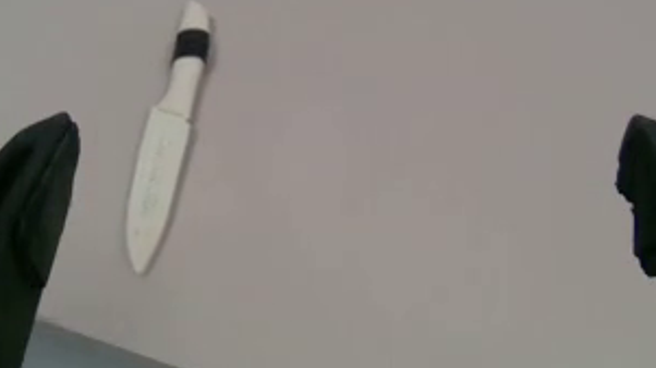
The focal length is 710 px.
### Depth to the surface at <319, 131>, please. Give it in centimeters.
Somewhere near 42.4 cm.

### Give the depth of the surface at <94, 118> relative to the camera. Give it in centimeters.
43.2 cm, roughly.

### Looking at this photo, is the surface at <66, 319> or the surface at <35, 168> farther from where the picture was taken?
The surface at <66, 319> is further away.

